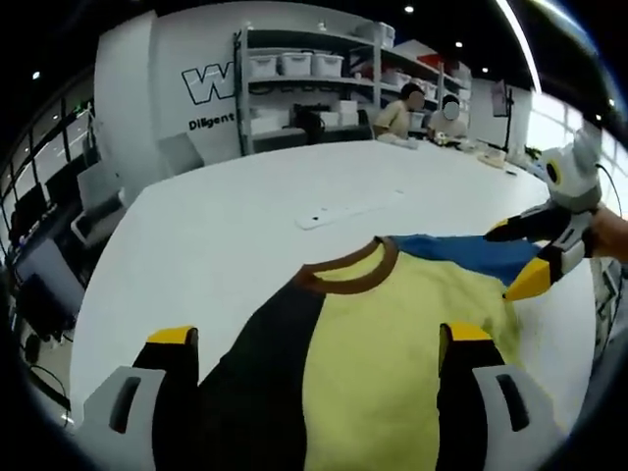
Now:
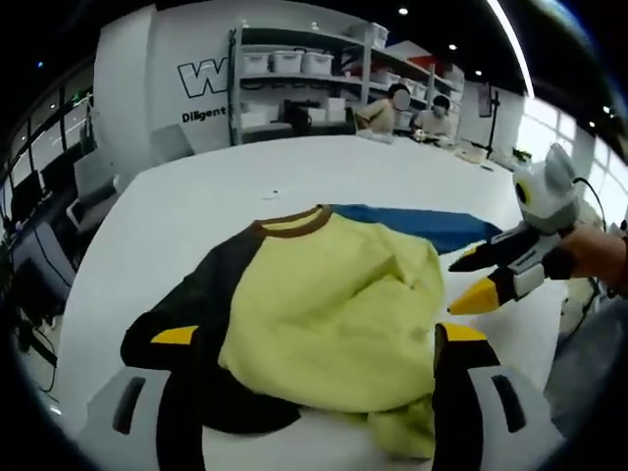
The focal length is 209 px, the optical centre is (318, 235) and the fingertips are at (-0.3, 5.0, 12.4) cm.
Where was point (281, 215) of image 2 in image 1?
[330, 249]
